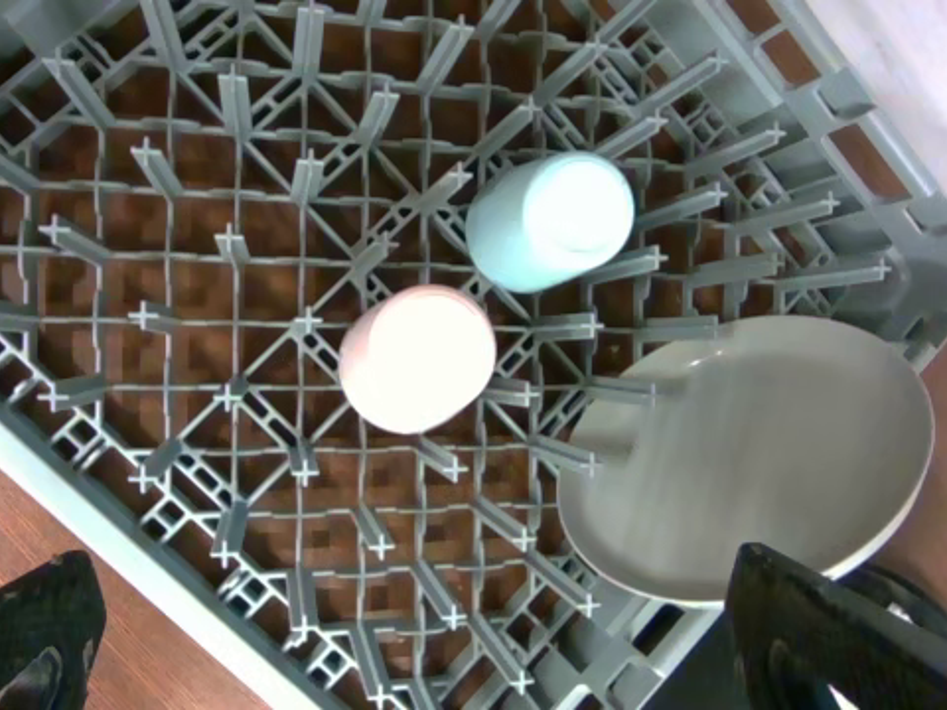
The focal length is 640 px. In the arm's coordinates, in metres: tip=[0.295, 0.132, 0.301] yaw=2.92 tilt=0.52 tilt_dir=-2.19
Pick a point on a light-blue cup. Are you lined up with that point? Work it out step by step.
Light-blue cup: pixel (551, 213)
Where the gripper would land: (309, 418)
Offset right in the image ≈ 0.107 m
Offset up in the image ≈ 0.106 m
Image right, in the arm's axes = (cos(yaw), sin(yaw)) = (cos(2.92), sin(2.92)) = (-0.976, 0.220)
Image up, in the arm's axes = (-sin(yaw), cos(yaw)) = (-0.220, -0.976)
Move = offset right × image right + offset up × image up = 0.107 × (-0.976, 0.220) + 0.106 × (-0.220, -0.976) = (-0.128, -0.080) m
Target = tip + move = (0.295, 0.132) + (-0.128, -0.080) = (0.167, 0.052) m
Length of the move = √((-0.128)² + (-0.080)²) = 0.151 m
Lined up (within 0.02 m)? 0.151 ≥ 0.02, so no
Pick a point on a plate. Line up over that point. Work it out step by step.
Plate: pixel (770, 454)
Where the gripper would land: (309, 418)
Offset right in the image ≈ 0.226 m
Offset up in the image ≈ -0.011 m
Image right, in the arm's axes = (cos(yaw), sin(yaw)) = (cos(2.92), sin(2.92)) = (-0.976, 0.220)
Image up, in the arm's axes = (-sin(yaw), cos(yaw)) = (-0.220, -0.976)
Move = offset right × image right + offset up × image up = 0.226 × (-0.976, 0.220) + (-0.011) × (-0.220, -0.976) = (-0.218, 0.060) m
Target = tip + move = (0.295, 0.132) + (-0.218, 0.060) = (0.077, 0.192) m
Length of the move = √((-0.218)² + 0.060²) = 0.226 m
Lined up to begin with (within 0.02 m)? 0.226 ≥ 0.02, so no
